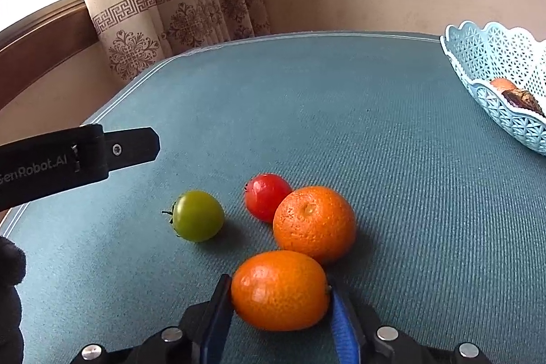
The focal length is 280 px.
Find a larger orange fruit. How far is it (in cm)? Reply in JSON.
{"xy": [278, 288], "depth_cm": 9.9}
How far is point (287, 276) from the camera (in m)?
0.100
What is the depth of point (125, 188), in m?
0.216
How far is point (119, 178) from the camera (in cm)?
22.8
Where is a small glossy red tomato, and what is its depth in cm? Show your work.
Location: (265, 190)
Edges: (251, 214), (277, 175)
Span in the image = sqrt((277 - 251)^2 + (214 - 175)^2) = 47 px
Real span ≈ 2.6 cm
Depth = focal length * real span / span in the image = 280 * 2.6 / 47 = 15.5 cm
